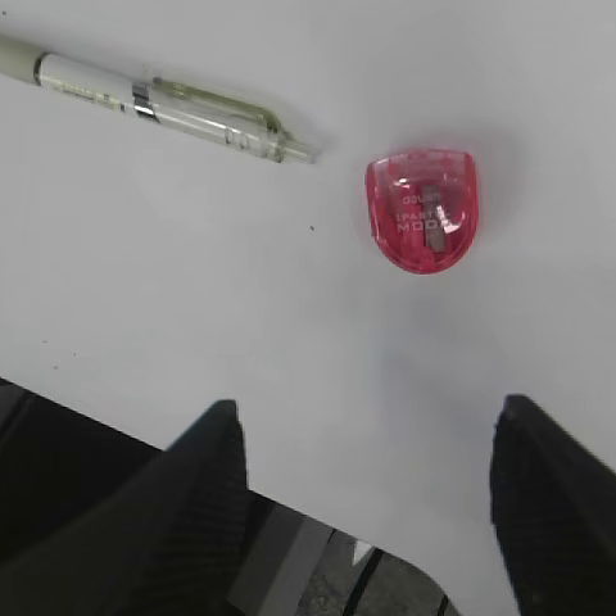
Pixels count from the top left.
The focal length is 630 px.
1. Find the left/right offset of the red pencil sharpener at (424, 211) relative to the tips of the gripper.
Right by 2.2 centimetres.
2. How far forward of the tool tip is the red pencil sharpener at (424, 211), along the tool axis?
Approx. 9.9 centimetres.
